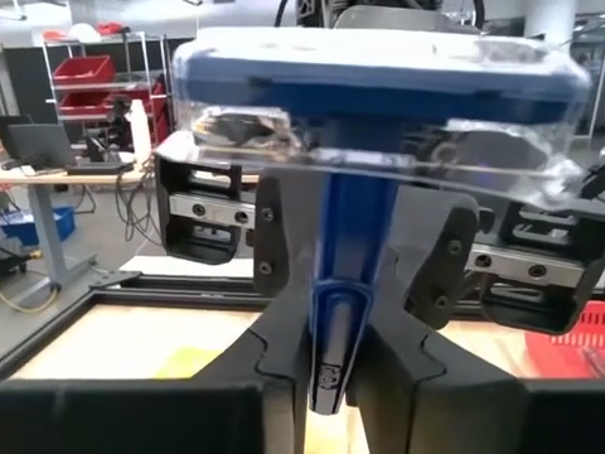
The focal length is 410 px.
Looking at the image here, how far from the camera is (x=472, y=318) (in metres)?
0.541

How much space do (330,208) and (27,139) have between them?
2.553m

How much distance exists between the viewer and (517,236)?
167 millimetres

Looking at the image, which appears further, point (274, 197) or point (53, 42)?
point (53, 42)

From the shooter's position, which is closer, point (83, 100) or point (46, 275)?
point (46, 275)

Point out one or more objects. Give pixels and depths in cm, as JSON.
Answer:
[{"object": "blue razor", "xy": [369, 87], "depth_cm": 4.9}]

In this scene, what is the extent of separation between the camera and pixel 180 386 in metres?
0.035

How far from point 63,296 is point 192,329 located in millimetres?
2255

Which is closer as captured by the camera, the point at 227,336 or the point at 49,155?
the point at 227,336

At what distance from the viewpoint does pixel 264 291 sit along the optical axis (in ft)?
0.586

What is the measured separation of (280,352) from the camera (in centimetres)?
6.7

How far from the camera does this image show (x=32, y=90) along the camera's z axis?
14.288 feet

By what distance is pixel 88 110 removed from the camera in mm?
4138

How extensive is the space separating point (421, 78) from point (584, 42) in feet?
17.020

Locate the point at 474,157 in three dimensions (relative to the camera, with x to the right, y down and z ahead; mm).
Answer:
(22, -9, 53)

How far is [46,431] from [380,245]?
0.161 ft

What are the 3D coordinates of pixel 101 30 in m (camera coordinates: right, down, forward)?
(-2.144, -2.089, 4.268)

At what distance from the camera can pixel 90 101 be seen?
433.7 cm
